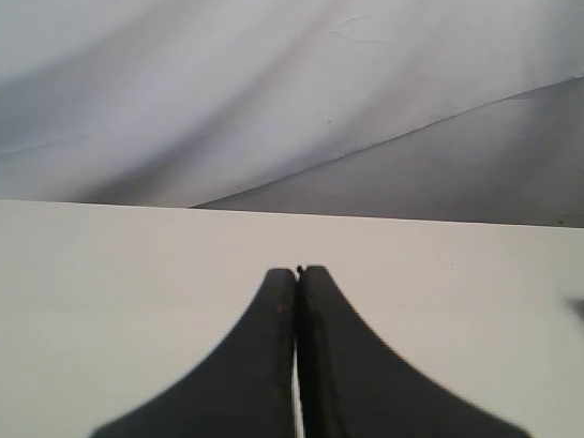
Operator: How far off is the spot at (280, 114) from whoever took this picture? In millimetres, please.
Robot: approximately 923 mm
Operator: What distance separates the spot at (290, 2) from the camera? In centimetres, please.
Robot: approximately 84.4 cm
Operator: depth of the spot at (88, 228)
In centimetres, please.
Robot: approximately 63.1 cm
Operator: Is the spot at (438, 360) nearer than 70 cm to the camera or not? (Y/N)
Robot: Y
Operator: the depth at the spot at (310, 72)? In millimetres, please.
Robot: approximately 897 mm
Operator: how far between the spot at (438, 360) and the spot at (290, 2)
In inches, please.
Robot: approximately 24.4 in
